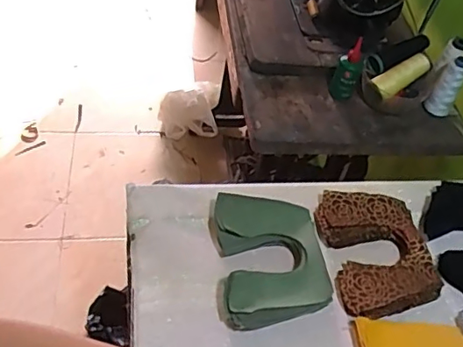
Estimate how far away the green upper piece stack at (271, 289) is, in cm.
65.6
